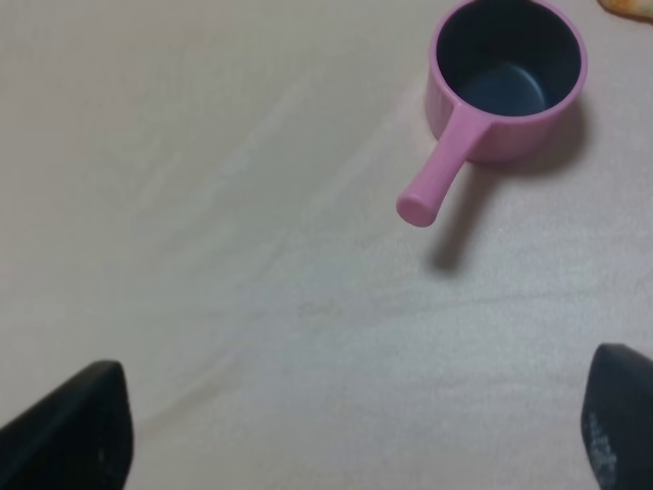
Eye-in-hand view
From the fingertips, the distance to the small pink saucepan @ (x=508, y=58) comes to 13.2 in.
